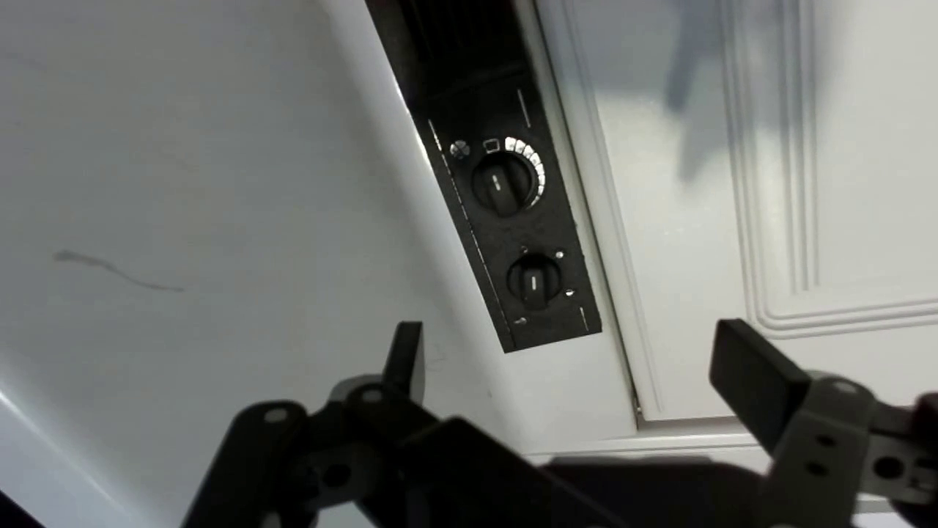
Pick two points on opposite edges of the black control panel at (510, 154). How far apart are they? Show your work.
Real size: about 5.0 cm
Edges: (439, 183), (553, 138)
Size in pixels = sqrt((553 - 439)^2 + (183 - 138)^2) = 123 px
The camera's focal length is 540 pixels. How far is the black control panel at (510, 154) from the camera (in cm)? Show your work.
Distance from the camera = focal length * real size / size in pixels = 540 * 5.0 / 123 = 22.0 cm
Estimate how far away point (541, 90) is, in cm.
21.0
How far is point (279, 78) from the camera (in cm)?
18.0
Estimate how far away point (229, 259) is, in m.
0.168
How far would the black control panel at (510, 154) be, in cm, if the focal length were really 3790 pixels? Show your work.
Distance from the camera = focal length * real size / size in pixels = 3790 * 5.0 / 123 = 154.1 cm
